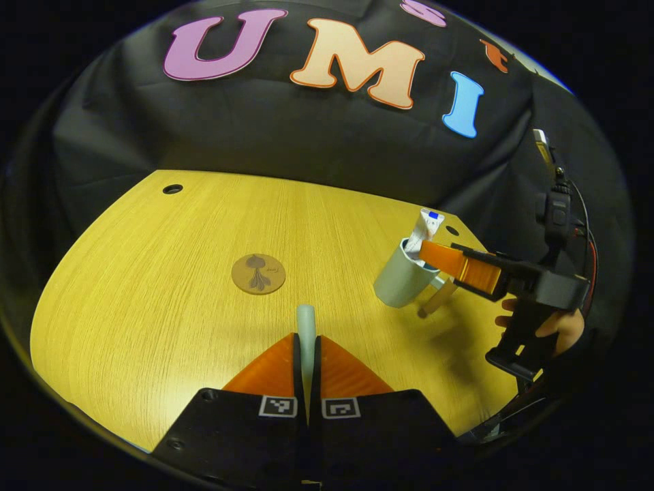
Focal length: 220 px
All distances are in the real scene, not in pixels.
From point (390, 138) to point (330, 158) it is 7 in.
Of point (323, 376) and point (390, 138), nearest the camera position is point (323, 376).
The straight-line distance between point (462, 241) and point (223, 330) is 25 in.
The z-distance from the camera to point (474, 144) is 21 in.
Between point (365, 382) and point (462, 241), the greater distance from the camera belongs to point (462, 241).
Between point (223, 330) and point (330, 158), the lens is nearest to point (223, 330).
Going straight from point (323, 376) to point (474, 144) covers 32 in.
